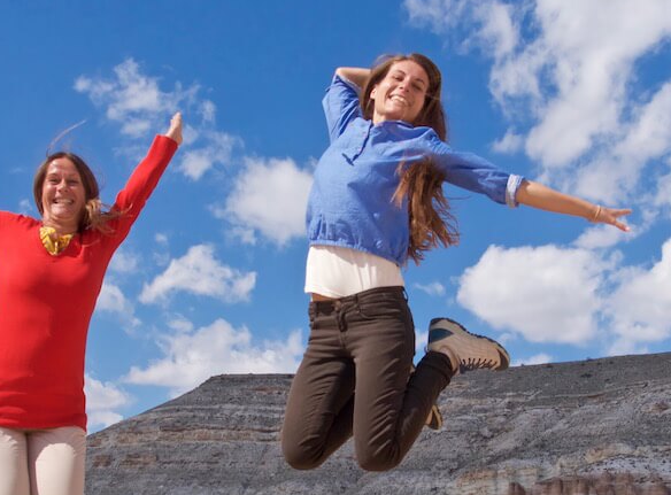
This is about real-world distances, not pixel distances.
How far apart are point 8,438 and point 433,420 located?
8.37ft

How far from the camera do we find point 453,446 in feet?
245

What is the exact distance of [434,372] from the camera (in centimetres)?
648

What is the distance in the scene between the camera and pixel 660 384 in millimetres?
72569

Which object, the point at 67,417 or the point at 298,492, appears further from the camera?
the point at 298,492

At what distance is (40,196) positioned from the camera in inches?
275

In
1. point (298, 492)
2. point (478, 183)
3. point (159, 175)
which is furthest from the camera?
point (298, 492)

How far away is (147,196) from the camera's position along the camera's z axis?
23.1 ft

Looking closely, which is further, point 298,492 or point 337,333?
point 298,492

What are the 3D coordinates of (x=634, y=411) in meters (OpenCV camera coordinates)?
(19.72, 10.81, 69.41)

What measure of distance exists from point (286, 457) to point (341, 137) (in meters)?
2.06

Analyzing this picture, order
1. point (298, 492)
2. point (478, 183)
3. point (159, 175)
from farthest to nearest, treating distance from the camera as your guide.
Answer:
1. point (298, 492)
2. point (159, 175)
3. point (478, 183)

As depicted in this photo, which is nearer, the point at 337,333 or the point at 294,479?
the point at 337,333

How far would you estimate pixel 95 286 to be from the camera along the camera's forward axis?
6.61 metres

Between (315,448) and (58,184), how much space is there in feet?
7.77

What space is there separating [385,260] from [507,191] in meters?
0.96

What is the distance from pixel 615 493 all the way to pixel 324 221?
177 feet

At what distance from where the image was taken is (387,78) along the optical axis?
6792mm

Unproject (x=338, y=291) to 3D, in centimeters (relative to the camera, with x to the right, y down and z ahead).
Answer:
(2, 26, 642)

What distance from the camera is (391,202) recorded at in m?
6.43

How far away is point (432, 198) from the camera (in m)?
6.66

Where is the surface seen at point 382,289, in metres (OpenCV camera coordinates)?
(0.28, 0.25, 6.31)

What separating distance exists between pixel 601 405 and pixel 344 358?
2790 inches
